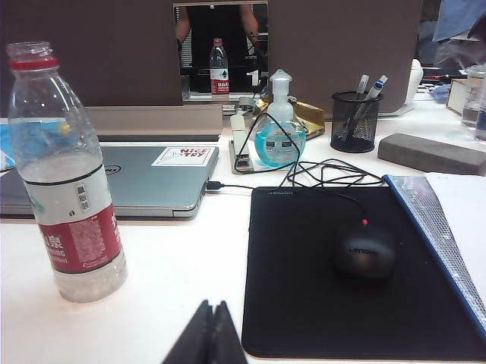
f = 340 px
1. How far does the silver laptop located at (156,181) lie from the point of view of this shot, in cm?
50.8 centimeters
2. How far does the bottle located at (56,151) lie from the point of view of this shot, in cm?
26.4 centimeters
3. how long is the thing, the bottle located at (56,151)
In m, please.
0.223 meters
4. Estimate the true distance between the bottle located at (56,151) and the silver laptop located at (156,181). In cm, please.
24.5 centimeters
